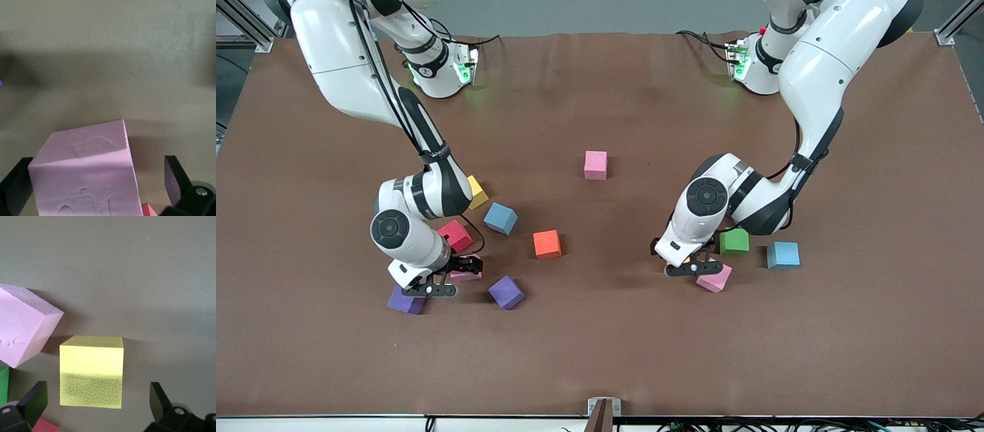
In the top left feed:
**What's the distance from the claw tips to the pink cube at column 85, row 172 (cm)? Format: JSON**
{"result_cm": 3.6}

